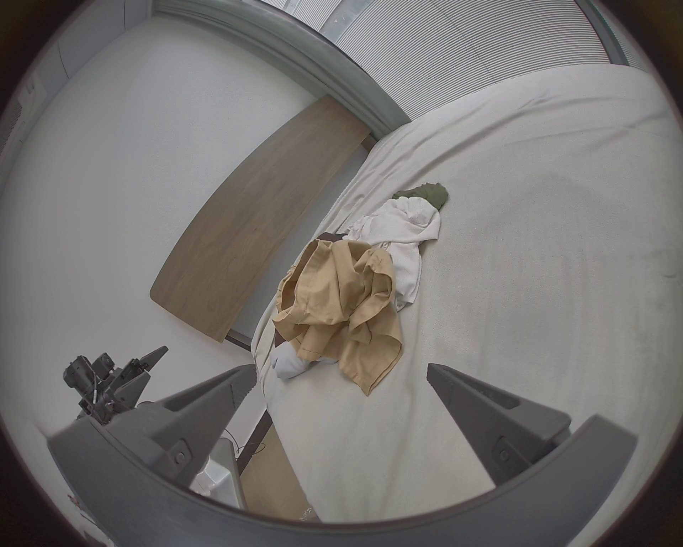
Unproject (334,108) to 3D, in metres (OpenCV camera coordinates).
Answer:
(-0.040, -1.040, 0.914)

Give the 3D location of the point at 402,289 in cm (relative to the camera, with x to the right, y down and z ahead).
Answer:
(9.6, 2.3, 27.5)

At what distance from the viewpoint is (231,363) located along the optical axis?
77.5cm

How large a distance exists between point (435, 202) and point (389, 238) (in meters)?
0.124

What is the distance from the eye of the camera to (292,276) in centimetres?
30.5

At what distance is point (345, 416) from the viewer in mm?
235

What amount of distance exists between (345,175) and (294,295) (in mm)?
959

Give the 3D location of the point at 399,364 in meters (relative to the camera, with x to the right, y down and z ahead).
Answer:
(0.081, 0.124, 0.233)

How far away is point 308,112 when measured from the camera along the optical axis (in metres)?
0.847

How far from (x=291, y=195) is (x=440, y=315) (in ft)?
2.738

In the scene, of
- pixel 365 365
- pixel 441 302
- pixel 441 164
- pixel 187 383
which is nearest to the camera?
pixel 441 302

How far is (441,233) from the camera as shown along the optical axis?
0.295 metres

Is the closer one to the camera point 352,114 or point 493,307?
point 493,307

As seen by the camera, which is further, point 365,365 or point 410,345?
point 365,365

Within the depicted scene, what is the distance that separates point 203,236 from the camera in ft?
2.180

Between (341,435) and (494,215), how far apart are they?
403 mm

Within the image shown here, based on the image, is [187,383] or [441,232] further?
[187,383]

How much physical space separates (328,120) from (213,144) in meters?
0.656

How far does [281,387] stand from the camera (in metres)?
0.396

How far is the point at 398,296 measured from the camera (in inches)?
11.04

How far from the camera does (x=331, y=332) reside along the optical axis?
29.4cm

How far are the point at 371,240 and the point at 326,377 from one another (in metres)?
0.274

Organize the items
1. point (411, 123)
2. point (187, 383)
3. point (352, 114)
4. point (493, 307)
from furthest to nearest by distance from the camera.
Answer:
point (352, 114) → point (411, 123) → point (187, 383) → point (493, 307)
